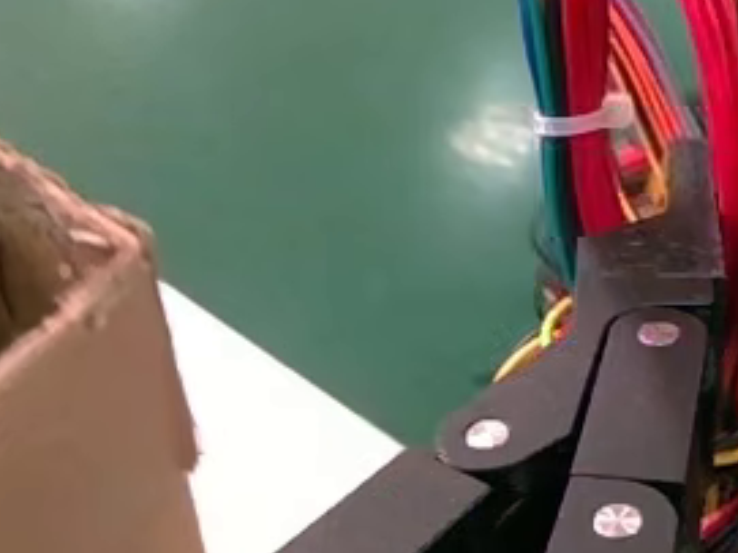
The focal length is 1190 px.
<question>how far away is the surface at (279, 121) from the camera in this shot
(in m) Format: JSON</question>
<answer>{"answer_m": 1.868}</answer>
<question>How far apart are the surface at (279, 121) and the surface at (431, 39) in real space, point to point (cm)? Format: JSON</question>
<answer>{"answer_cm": 31.7}</answer>
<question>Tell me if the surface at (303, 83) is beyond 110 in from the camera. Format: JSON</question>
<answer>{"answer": false}</answer>
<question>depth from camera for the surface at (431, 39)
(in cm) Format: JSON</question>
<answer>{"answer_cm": 200.7}</answer>
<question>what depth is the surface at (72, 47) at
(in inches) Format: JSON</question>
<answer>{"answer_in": 77.7}</answer>
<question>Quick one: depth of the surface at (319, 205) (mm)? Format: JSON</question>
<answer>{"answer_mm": 1755}</answer>
